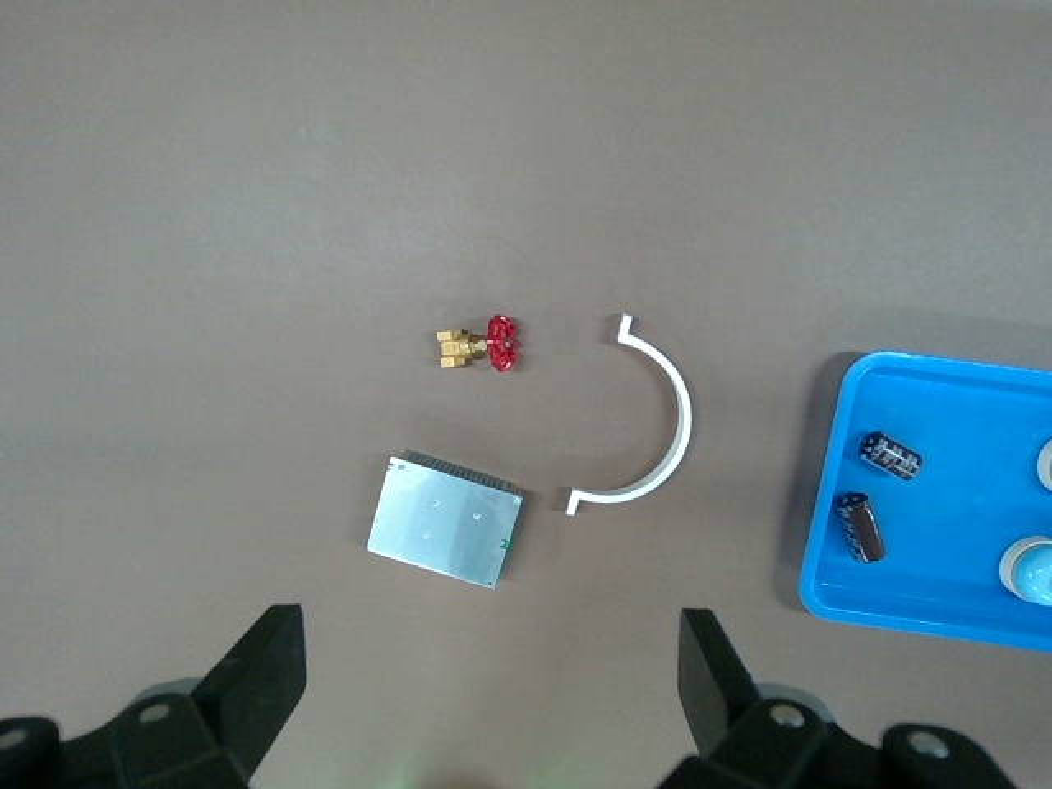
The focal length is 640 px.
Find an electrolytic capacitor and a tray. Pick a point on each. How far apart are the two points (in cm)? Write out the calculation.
Electrolytic capacitor: at (881, 451), depth ≈ 58.8 cm
Tray: at (977, 419), depth ≈ 60.2 cm
Offset across the image ≈ 10.3 cm
Depth offset = 60.2 - 58.8 = 1.4 cm
Distance = √(offset across the image² + depth offset²) = √(10.3² + 1.4²) = 10.4 cm
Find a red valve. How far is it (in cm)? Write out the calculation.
Location: (502, 344)
Opposite edges: (502, 316), (502, 372)
Apparent span = 372 - 316 = 56 px
True span ≈ 5.0 cm
Distance from the camera = focal length · true span / apparent span = 640 · 5.0 / 56 = 57.1 cm
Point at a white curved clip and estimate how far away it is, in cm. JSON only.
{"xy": [600, 497], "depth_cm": 61.0}
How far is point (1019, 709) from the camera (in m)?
0.649
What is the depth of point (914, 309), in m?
0.591
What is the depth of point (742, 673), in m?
0.120
